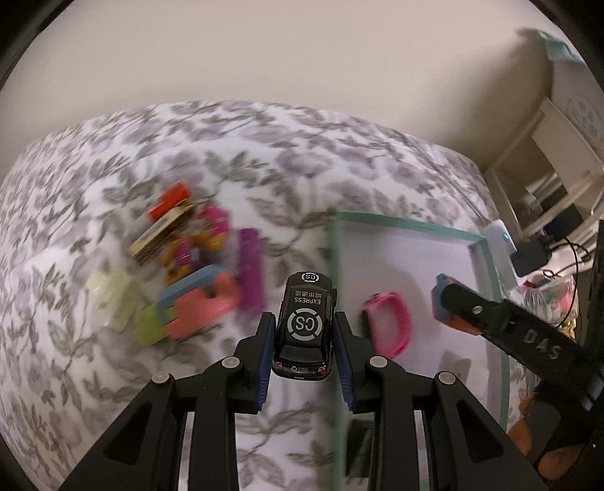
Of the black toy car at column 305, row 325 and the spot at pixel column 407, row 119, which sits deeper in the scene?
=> the spot at pixel column 407, row 119
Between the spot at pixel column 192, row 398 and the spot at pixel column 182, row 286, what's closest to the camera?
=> the spot at pixel column 192, row 398
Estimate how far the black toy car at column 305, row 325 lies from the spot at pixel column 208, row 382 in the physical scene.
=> 6 cm
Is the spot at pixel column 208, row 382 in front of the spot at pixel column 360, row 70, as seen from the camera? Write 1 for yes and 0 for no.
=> 1
